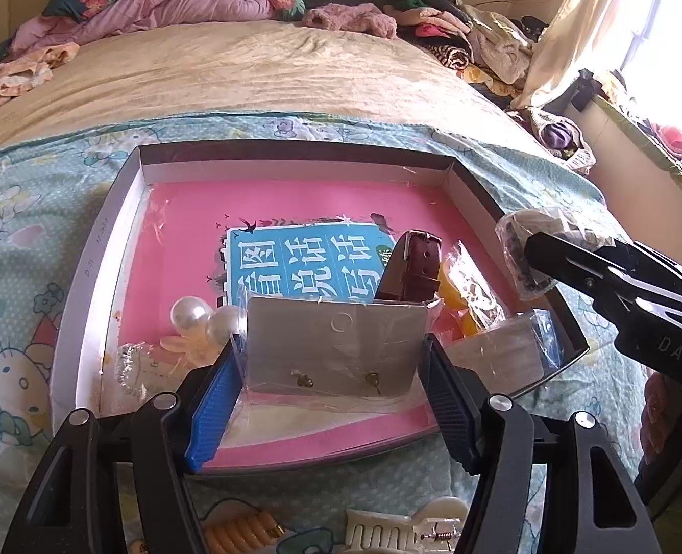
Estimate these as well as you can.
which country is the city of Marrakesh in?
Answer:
Marrakesh is in Morocco.
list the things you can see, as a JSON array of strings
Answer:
["shallow box with pink inside", "blue card with white characters", "grey card in clear plastic", "white pearl-like balls", "dark red glossy item", "orange and yellow item in clear plastic", "black gripper jaws", "second black gripper", "hair clip", "bed", "patterned blue cloth", "pile of clothes", "curtain"]
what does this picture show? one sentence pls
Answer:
Two black grippers are handling small plastic-wrapped items over a shallow pink-lined box on a bed.
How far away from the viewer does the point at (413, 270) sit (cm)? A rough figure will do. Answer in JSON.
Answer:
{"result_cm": 13}
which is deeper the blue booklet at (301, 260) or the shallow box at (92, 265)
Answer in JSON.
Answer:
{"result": "blue booklet"}
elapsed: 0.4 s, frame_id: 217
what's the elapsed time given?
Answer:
The elapsed time is 0.4 s.
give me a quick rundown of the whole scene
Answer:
A shallow box with a pink inside sits on a patterned blue cloth on a bed, holding small items, some in clear plastic. A black gripper in front has a plastic-wrapped grey card between its jaws, and another black gripper on the right holds a small clear packet. Clothes and fabric are piled at the far end of the bed, near a bright window.
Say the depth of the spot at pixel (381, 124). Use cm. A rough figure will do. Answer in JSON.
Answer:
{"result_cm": 38}
